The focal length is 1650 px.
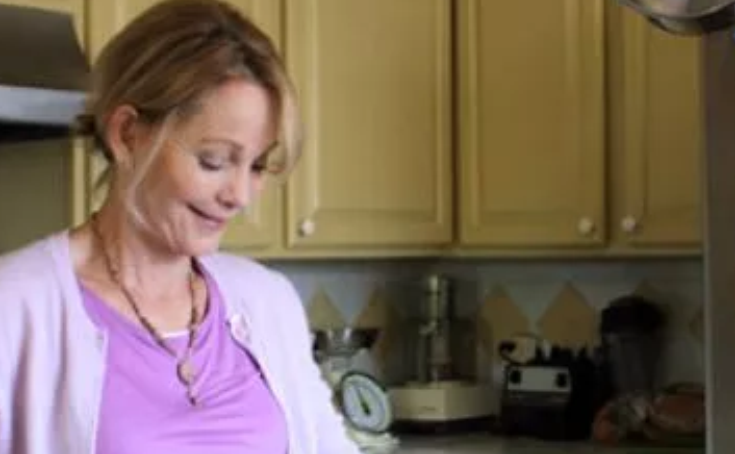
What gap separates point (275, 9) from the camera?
11.5ft

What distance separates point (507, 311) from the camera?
417cm

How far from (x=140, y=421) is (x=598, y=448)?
211cm

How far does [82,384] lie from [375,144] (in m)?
2.11

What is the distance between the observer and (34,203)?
3.20 meters

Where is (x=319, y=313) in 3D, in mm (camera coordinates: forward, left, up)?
(3996, 115, -209)

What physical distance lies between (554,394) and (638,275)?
376mm

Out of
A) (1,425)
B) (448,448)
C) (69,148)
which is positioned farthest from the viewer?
(448,448)

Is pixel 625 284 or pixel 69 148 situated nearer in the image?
pixel 69 148

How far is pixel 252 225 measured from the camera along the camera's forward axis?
11.3 feet

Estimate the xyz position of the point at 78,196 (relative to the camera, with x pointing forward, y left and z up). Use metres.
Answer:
(3.11, 0.54, 0.06)

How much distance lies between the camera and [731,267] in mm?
2891

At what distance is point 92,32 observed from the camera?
3114 millimetres

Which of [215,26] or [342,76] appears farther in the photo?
[342,76]

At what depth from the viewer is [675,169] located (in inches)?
139

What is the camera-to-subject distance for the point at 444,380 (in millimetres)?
4125

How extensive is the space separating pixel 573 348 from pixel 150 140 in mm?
2480

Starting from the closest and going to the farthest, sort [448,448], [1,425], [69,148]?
1. [1,425]
2. [69,148]
3. [448,448]

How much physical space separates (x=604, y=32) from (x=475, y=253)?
62cm

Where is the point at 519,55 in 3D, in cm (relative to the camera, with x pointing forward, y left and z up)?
(378, -35, 40)

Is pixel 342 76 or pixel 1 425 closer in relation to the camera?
pixel 1 425

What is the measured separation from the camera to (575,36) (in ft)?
12.1

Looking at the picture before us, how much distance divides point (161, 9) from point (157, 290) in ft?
0.97
